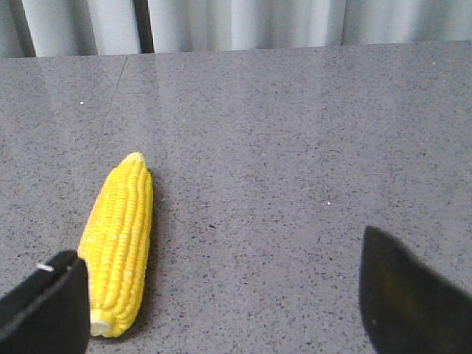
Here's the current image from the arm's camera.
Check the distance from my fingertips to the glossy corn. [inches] 8.9
